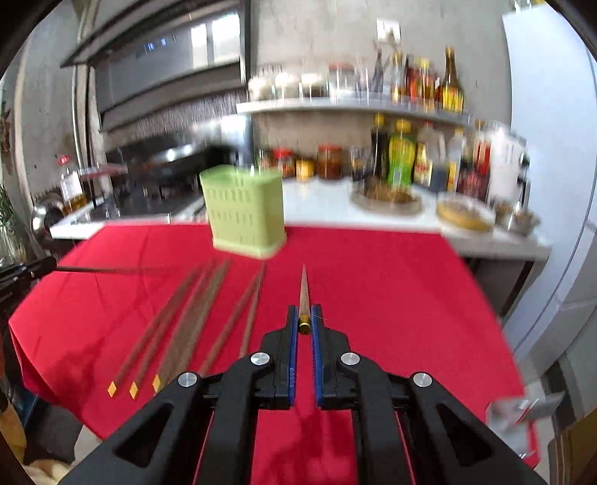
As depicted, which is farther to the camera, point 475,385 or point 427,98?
point 427,98

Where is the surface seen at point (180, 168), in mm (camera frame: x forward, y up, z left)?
(661, 243, 378)

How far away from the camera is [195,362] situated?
22.3 centimetres

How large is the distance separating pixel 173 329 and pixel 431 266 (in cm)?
41.4

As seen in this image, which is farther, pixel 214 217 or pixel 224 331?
pixel 214 217

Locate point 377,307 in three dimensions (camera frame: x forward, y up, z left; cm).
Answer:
(29.0, -8.6, -10.5)

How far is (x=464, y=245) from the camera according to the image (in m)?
0.475

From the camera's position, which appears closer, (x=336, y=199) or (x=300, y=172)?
(x=336, y=199)

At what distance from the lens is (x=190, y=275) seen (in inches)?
14.45

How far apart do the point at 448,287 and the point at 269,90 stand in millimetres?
774

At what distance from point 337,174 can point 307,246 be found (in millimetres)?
464

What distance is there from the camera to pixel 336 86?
2.071ft

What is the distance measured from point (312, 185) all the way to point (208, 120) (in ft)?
1.719

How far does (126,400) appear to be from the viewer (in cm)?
16.3

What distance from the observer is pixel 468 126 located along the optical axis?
0.570 meters

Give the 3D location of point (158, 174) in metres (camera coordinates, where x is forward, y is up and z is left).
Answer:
(0.631, 0.221, 0.446)

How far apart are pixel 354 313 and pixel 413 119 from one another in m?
0.752

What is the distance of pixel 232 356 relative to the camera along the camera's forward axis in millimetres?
233

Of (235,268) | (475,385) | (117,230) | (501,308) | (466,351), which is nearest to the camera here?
(475,385)

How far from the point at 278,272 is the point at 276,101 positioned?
2.043 ft

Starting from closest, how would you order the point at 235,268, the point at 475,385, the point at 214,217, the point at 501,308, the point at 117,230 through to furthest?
the point at 475,385 < the point at 235,268 < the point at 214,217 < the point at 117,230 < the point at 501,308

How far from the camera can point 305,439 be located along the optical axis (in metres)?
0.152

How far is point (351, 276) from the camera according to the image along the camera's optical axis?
1.145 ft
